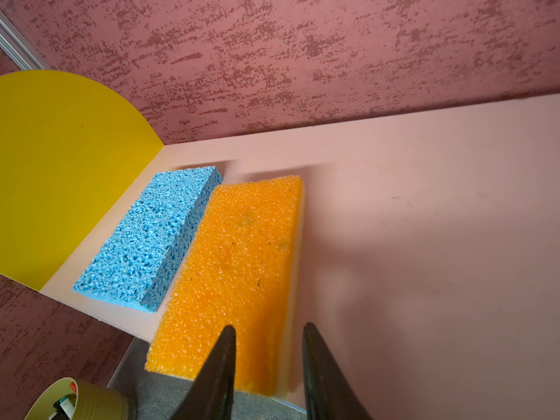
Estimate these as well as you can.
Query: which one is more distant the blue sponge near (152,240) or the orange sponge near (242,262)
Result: blue sponge
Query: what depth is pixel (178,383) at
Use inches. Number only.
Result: 20.4
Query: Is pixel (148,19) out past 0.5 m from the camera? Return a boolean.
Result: false
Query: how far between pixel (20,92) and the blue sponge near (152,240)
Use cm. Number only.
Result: 16.7
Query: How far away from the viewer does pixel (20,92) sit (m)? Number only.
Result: 0.182
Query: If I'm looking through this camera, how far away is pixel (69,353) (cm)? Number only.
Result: 53.1
